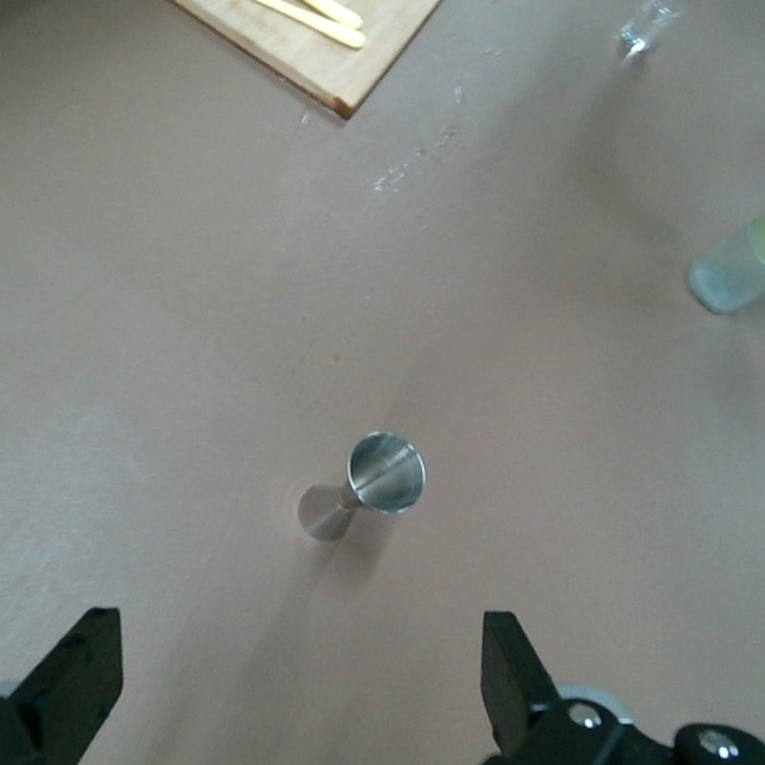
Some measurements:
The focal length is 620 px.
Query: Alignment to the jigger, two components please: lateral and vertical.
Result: Jog 33 mm right and 4 mm up.
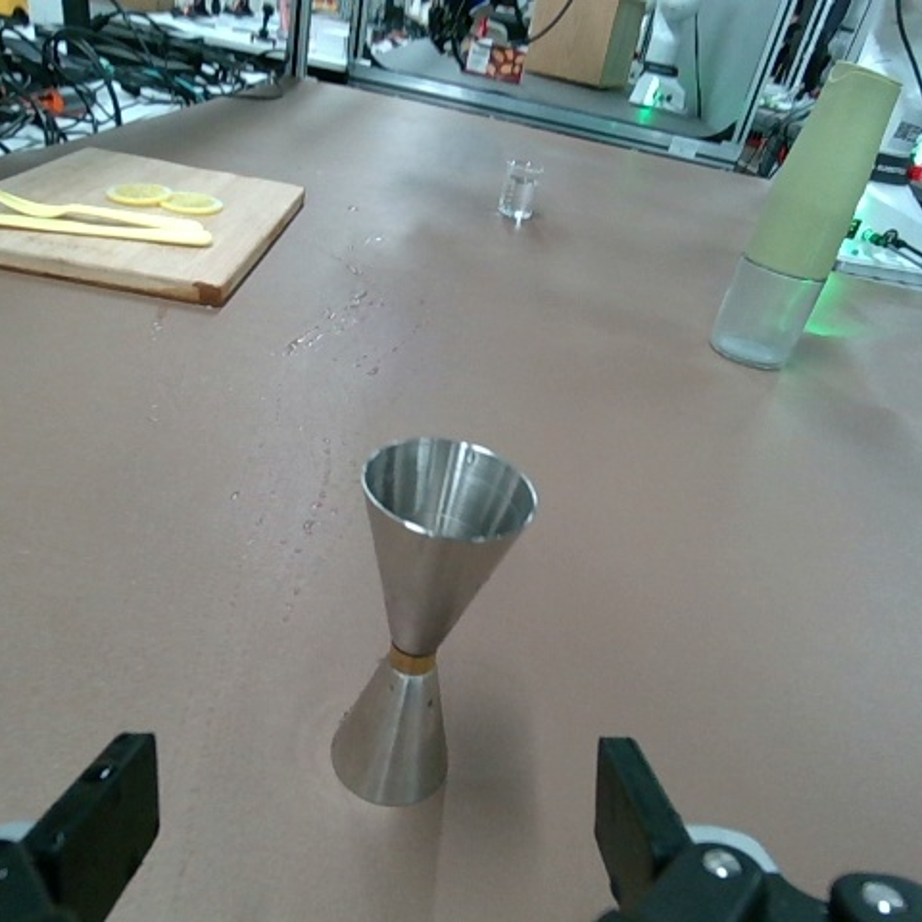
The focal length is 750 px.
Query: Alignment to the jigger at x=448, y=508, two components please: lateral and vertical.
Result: Jog 17 mm right and 46 mm up.
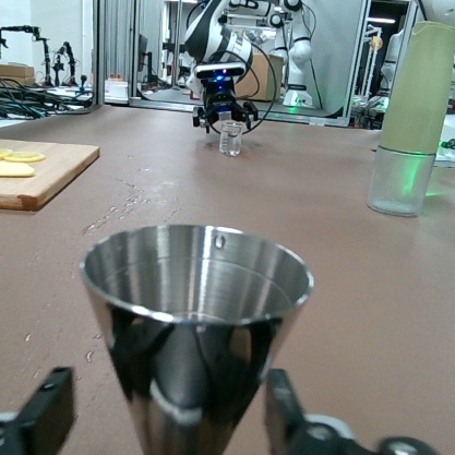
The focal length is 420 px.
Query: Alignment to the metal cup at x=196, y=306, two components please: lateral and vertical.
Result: Jog 10 mm right and 49 mm up.
